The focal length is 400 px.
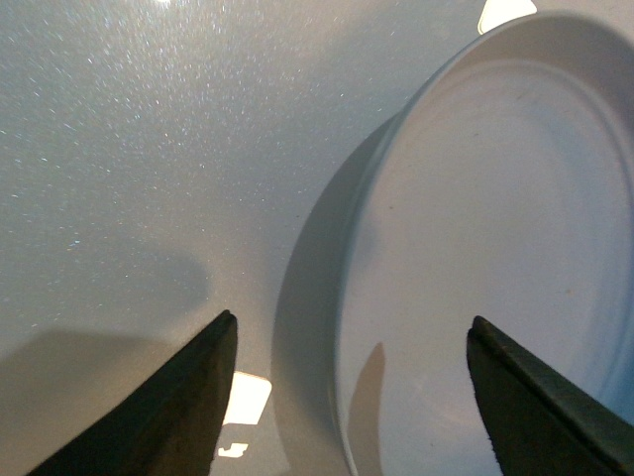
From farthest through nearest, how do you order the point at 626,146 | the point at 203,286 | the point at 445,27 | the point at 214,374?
the point at 626,146 > the point at 445,27 > the point at 203,286 > the point at 214,374

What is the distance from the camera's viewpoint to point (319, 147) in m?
0.127

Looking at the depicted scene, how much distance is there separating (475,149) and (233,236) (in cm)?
9.2

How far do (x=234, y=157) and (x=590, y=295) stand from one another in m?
0.181

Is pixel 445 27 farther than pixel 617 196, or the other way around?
pixel 617 196

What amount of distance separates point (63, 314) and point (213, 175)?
0.177 ft

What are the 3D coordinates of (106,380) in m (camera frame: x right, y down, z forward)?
(-0.057, 0.037, 0.107)

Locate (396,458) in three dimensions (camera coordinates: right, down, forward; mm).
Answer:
(29, 77, 140)

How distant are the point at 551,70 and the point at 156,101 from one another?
5.45 inches

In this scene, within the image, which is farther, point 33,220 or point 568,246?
point 568,246

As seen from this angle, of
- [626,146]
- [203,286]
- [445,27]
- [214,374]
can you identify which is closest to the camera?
[214,374]

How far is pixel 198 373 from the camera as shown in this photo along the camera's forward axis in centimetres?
7.7

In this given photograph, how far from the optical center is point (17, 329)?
0.320 feet

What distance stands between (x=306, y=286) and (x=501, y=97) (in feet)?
0.320

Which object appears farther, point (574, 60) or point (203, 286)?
point (574, 60)

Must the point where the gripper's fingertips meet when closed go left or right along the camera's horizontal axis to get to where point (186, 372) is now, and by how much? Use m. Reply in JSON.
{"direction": "left", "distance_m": 0.034}

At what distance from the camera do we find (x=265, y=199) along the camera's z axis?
12.2 centimetres

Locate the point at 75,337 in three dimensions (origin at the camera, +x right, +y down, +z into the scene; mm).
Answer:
(-63, 25, 103)

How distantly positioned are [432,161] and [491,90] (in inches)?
1.34

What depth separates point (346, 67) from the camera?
0.129 metres

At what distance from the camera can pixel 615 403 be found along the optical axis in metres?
0.197

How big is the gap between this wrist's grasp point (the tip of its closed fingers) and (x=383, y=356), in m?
0.038

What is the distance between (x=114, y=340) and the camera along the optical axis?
0.107 m

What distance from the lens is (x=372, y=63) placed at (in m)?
0.133

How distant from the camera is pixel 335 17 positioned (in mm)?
127

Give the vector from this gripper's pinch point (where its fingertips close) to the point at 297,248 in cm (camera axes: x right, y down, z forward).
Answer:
(-1.5, -2.0, 2.5)

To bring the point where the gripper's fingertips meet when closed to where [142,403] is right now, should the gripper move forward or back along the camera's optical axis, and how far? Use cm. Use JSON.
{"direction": "back", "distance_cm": 3.2}
